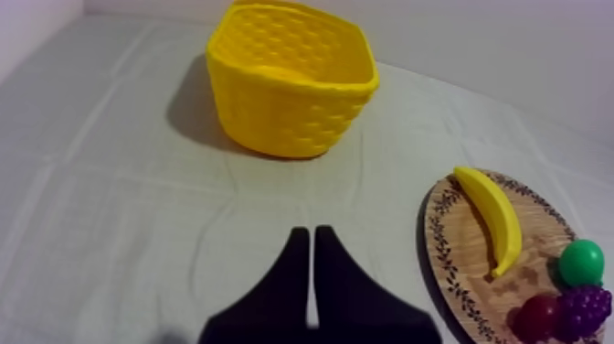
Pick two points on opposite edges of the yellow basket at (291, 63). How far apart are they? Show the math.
Physical size ≈ 17.1 cm
Edges: (207, 52), (361, 106)
Size in the image = √((361 - 207)² + (106 - 52)²) = 163 px
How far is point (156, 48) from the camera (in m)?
0.53
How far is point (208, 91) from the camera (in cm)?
48.1
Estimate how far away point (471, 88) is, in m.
0.72
